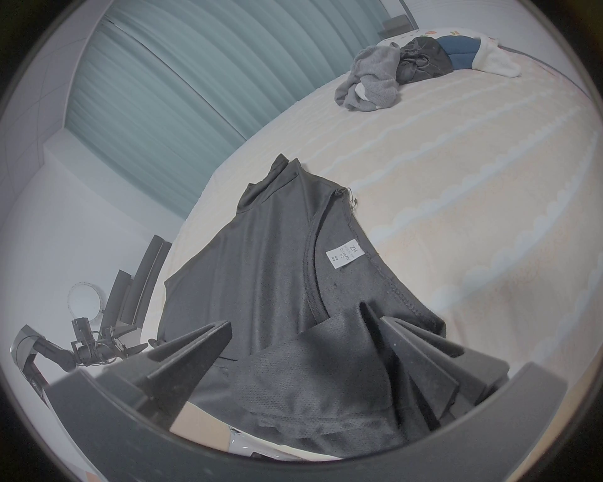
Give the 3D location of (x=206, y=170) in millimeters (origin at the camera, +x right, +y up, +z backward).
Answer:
(-1119, 836, -1669)

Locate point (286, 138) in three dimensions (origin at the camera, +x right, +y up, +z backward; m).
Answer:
(-0.049, 0.338, -0.485)

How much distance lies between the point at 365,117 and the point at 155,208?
2.922 m

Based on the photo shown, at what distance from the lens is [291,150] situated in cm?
38.5

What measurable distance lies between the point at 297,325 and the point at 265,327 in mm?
43

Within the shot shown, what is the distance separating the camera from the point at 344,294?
13.6 cm

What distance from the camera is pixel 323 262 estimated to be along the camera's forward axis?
166 mm

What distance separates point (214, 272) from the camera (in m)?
0.294

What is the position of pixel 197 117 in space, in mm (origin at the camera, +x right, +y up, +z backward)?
(-1002, 1192, -1168)

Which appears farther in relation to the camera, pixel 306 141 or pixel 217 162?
pixel 217 162

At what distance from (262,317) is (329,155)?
0.271m

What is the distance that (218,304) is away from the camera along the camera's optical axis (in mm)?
234

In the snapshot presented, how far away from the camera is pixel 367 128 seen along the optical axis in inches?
9.68

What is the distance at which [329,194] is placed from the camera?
7.81 inches

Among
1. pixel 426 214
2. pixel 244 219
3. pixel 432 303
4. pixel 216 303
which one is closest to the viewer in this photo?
pixel 432 303

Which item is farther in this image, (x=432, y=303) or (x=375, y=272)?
(x=375, y=272)

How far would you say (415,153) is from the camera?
163 mm

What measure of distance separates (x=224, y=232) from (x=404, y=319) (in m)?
0.358

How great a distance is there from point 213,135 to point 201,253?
5.156 feet

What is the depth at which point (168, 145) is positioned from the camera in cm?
135.2

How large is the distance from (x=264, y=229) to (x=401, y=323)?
22.1 centimetres

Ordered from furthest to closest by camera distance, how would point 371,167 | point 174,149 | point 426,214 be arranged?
point 174,149 > point 371,167 > point 426,214

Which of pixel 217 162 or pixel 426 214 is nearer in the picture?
pixel 426 214
